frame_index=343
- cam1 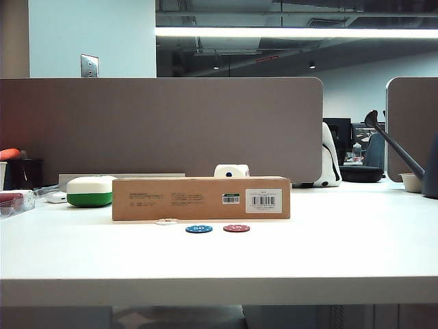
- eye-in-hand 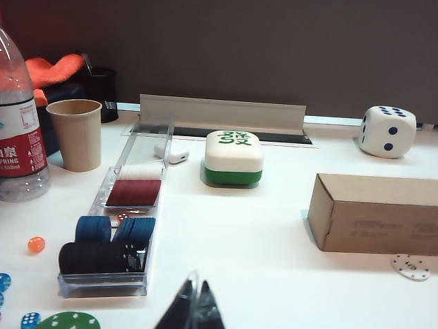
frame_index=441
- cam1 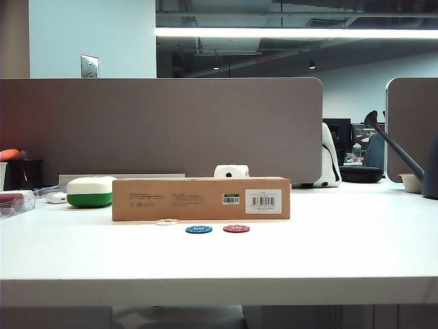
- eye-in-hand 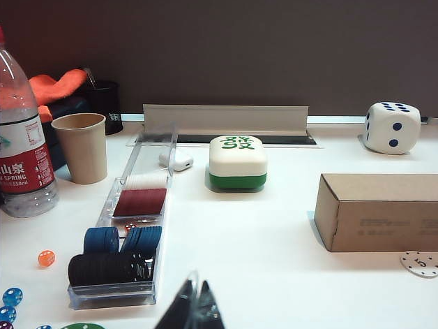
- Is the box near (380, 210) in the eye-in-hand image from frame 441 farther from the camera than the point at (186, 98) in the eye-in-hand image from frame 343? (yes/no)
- no
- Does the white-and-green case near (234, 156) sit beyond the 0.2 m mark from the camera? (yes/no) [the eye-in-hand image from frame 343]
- yes
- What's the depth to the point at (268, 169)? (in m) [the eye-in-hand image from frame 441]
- 0.541 m
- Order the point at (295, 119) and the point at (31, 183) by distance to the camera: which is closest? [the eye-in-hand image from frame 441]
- the point at (31, 183)
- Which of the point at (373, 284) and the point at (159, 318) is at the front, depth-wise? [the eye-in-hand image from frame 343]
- the point at (159, 318)
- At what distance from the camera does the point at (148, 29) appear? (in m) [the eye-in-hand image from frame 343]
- 0.665 m
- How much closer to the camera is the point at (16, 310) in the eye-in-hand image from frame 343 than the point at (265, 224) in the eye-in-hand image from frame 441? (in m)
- 0.131 m
